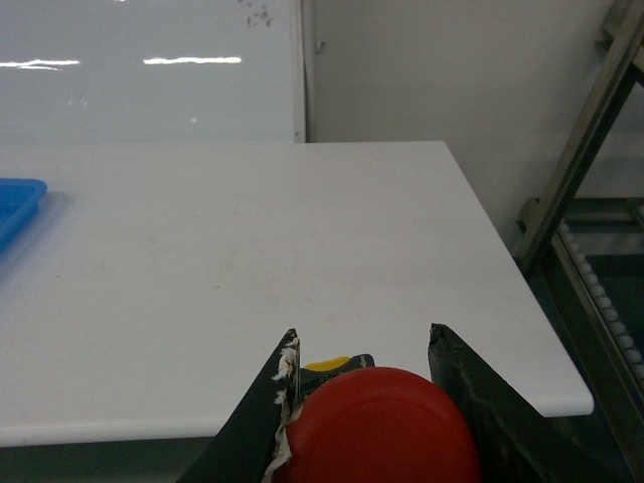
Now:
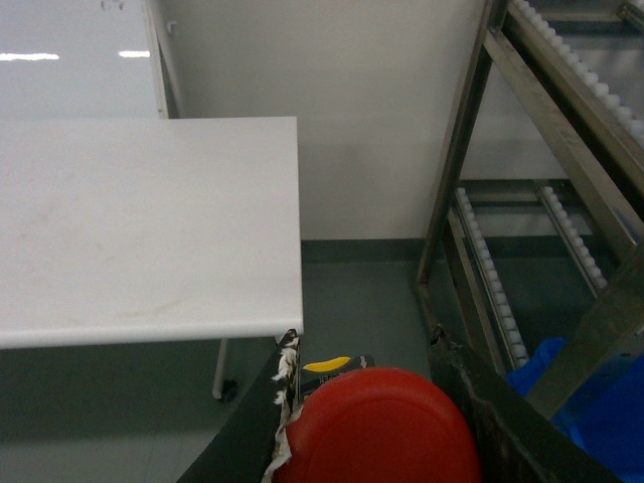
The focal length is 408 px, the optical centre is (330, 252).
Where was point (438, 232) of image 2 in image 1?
[538, 255]
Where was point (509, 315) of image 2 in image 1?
[634, 345]
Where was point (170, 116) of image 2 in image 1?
[306, 139]
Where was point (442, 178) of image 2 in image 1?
[553, 200]
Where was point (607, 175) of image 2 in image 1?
out of view
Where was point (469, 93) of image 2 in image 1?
[604, 112]
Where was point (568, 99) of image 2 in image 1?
out of view
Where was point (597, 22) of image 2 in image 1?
out of view
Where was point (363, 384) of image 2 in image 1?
on the gripper
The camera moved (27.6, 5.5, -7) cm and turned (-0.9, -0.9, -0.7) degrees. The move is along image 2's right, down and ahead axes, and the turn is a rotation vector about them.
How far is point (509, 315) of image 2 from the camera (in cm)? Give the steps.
Match in image 1: (634, 345)
Lens distortion: small
Corrected for the turn = (634, 345) rotated by (0.9, 0.9, 0.7) degrees = (642, 343)
Parallax in x = 642 - 509 = 133 px
Pixels from centre = 642 - 330 = 312 px
Depth = (focal length · move right - pixels from centre · move ahead) / parallax = (408 · 27.6 - 312 · (-7)) / 133 = (11260.8 - (-2184)) / 133 = 13444.8 / 133 = 101.1 cm
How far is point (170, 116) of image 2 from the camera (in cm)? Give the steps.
Match in image 1: (306, 139)
Lens distortion: small
Corrected for the turn = (306, 139) rotated by (0.9, 0.9, 0.7) degrees = (314, 132)
Parallax in x = 314 - 170 = 144 px
Pixels from centre = 314 - 330 = -16 px
Depth = (focal length · move right - pixels from centre · move ahead) / parallax = (408 · 27.6 - (-16) · (-7)) / 144 = (11260.8 - 112) / 144 = 11148.8 / 144 = 77.4 cm
